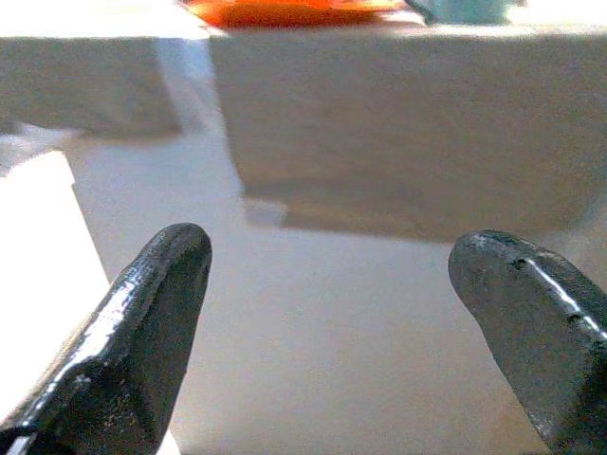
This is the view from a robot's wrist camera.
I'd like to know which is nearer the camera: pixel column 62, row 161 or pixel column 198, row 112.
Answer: Pixel column 198, row 112
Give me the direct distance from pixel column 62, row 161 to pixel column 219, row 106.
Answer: 21.9cm
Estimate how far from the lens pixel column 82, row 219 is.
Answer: 50.8cm
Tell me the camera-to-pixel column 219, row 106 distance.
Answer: 36.4cm
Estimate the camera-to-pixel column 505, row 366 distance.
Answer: 8.5cm
